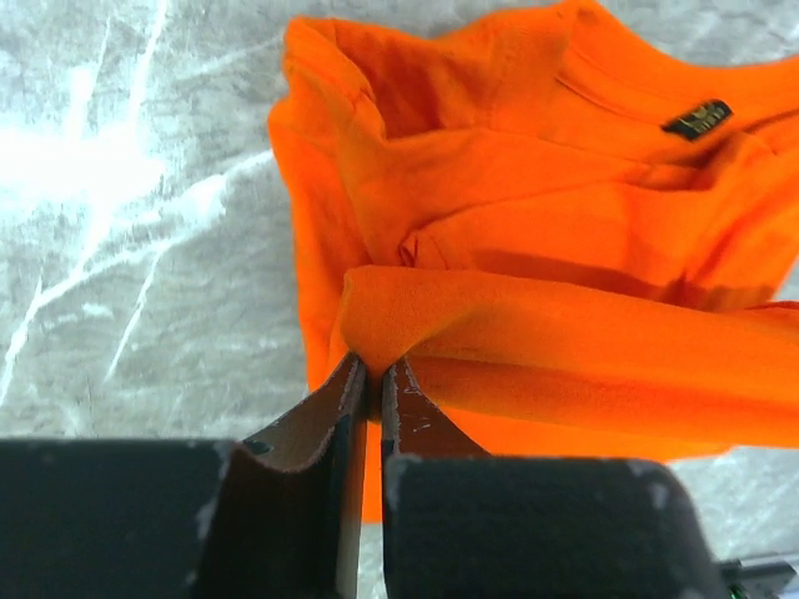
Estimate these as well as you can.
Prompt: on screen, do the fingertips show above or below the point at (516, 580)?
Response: In the photo, the fingertips are above the point at (516, 580).

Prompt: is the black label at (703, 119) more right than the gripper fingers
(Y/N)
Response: Y

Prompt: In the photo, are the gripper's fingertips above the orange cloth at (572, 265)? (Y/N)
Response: N.

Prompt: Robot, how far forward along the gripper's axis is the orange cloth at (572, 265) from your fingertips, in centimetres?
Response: In the pointing direction, the distance still to close between the jaws and the orange cloth at (572, 265) is 5.7 cm.

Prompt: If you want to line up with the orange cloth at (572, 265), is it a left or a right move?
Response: To bring the tool in line with the orange cloth at (572, 265), nudge it right.

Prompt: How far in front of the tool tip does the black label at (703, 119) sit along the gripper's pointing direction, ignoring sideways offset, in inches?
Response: The forward offset of the black label at (703, 119) from the gripper's fingertips along the gripper's axis is 3.6 in.

